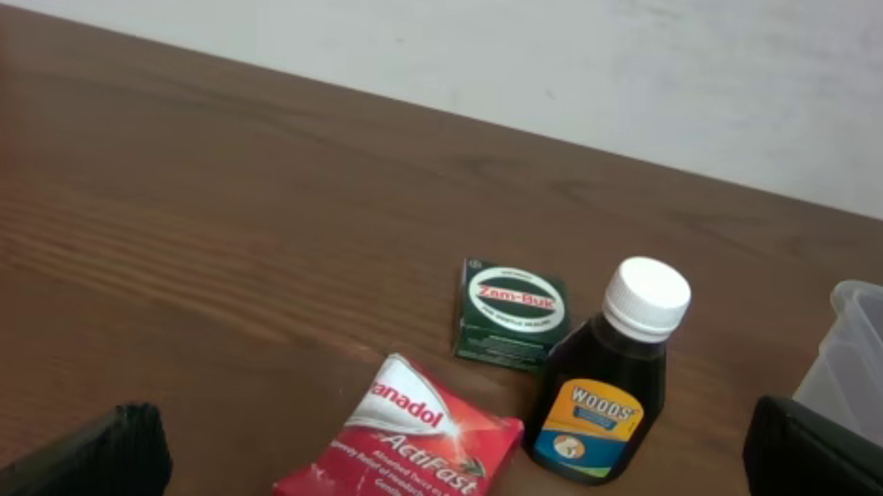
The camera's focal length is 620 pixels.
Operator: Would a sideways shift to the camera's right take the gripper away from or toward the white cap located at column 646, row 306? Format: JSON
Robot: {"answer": "toward"}
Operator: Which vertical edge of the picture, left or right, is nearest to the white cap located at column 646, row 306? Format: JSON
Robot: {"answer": "right"}
